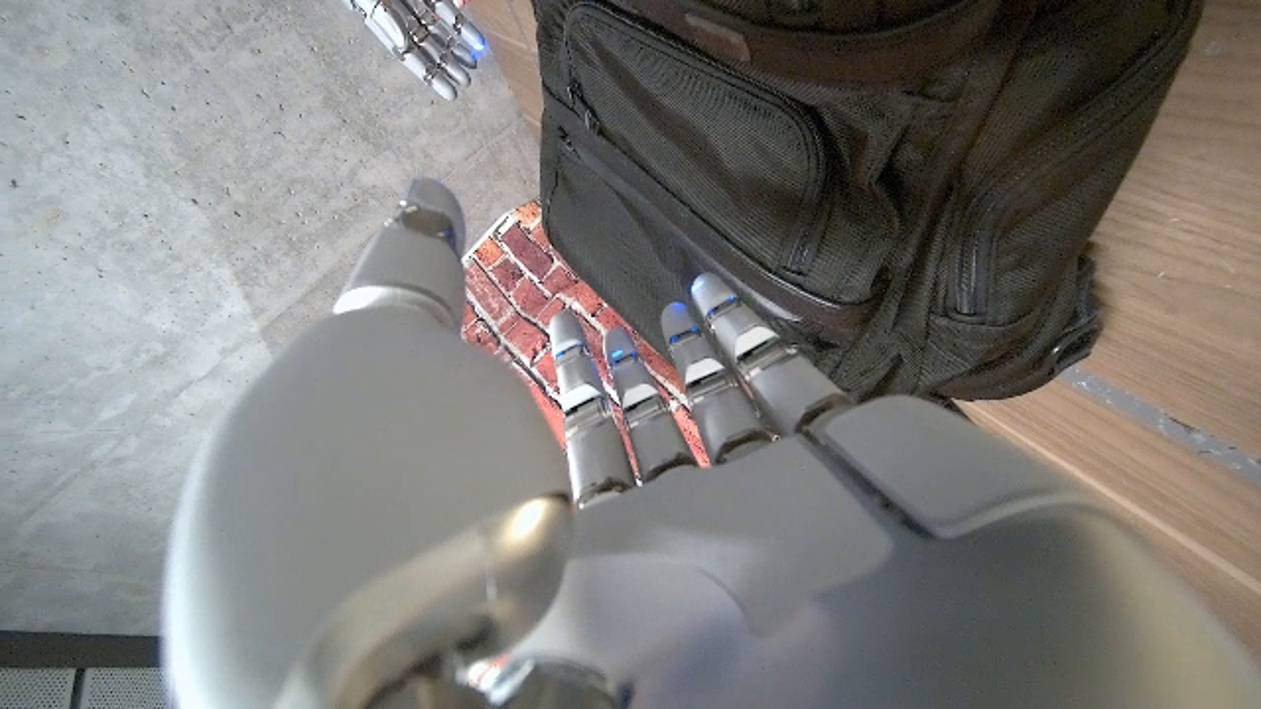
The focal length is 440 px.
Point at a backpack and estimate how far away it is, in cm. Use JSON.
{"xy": [856, 154], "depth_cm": 18.5}
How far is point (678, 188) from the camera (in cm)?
27.6
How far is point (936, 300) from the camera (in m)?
0.208
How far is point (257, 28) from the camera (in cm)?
70.0
